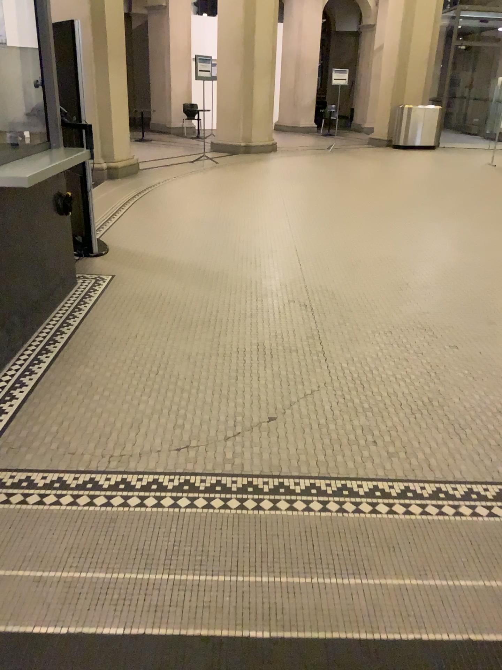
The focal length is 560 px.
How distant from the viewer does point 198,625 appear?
63.3 inches

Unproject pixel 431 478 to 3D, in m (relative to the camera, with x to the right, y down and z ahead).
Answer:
(0.74, 0.61, 2.25)

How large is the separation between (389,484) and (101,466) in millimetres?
1161

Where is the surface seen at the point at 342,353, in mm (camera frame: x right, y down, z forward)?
(549, 152, 3291)

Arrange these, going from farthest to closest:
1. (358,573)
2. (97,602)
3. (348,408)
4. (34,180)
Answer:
(34,180) > (348,408) > (358,573) > (97,602)

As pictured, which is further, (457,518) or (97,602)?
(457,518)

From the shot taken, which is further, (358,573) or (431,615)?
(358,573)

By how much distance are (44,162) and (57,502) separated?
6.87 feet

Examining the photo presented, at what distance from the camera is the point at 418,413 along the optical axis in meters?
2.71

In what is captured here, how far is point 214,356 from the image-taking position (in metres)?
3.19

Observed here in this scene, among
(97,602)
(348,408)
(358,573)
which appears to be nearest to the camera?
(97,602)

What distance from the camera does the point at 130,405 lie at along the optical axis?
2.68 m

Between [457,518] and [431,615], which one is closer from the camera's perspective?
[431,615]

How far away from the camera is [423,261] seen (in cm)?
497

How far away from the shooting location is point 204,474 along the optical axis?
88.0 inches

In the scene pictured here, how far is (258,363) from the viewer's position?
3129mm

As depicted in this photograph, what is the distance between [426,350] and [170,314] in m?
1.67

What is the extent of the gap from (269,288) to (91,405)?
6.42 feet

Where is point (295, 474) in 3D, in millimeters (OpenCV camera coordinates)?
(185, 594, 2262)

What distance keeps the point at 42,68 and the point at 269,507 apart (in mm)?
3082

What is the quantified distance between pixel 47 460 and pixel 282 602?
113 cm

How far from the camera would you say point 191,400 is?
9.00ft

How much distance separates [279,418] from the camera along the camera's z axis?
103 inches
